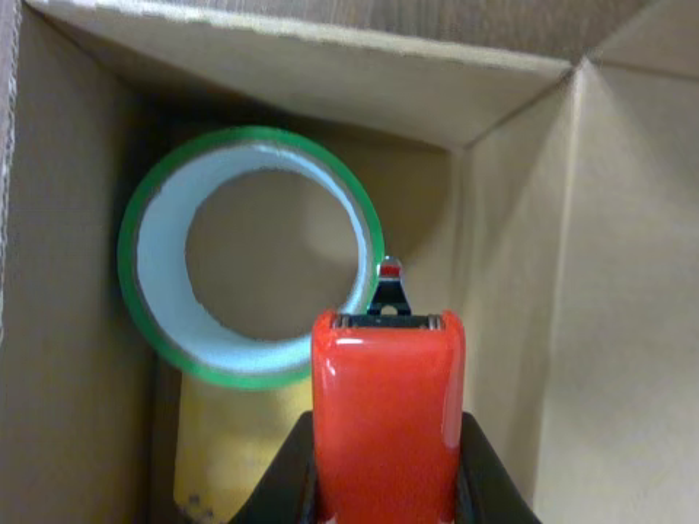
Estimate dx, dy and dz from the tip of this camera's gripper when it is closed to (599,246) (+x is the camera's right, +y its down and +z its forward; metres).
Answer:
(0.058, -0.039, 0.025)

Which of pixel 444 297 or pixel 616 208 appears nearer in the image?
pixel 616 208

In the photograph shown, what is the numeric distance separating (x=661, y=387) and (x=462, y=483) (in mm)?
91

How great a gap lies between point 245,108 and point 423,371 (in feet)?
0.484

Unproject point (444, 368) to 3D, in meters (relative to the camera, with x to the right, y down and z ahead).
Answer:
(0.014, 0.016, 0.069)

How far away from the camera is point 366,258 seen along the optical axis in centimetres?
17.3

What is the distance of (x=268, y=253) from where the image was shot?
0.218m

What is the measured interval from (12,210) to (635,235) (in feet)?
0.511

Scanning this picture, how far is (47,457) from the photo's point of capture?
0.136 metres

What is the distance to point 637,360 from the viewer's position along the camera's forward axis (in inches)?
4.82

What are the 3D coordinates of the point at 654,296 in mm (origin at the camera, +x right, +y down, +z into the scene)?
(84, 9, 122)

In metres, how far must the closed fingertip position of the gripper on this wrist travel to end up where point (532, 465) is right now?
0.055

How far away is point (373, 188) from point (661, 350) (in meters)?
0.134

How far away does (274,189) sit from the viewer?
0.711 feet

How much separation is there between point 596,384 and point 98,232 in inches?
6.10

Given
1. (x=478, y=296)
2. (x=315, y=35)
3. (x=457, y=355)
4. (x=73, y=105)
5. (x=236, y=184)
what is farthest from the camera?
(x=236, y=184)

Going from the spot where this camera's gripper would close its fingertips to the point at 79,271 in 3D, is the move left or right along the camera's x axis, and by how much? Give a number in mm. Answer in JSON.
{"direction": "left", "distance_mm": 88}

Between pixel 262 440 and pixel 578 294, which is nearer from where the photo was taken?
pixel 578 294

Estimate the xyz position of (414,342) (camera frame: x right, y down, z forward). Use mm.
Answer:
(10, 12, 70)

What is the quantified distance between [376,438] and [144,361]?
0.157m

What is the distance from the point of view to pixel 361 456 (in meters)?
0.069

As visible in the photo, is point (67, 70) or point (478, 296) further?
point (478, 296)

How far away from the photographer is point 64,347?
0.142m

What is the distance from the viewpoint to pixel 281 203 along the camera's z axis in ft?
0.712

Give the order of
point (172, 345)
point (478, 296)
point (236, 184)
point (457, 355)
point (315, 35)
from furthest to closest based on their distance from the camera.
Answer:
point (236, 184), point (478, 296), point (172, 345), point (315, 35), point (457, 355)

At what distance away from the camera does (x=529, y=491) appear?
12.5 cm

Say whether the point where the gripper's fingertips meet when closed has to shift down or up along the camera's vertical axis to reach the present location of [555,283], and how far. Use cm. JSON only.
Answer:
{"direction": "up", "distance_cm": 2.9}
